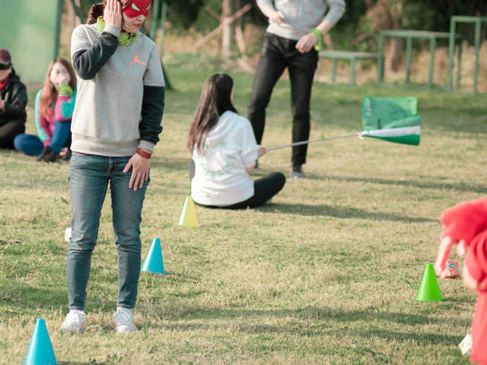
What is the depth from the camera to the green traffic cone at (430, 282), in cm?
966.4
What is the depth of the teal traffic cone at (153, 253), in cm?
1027.3
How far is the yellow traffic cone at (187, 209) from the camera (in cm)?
1256.2
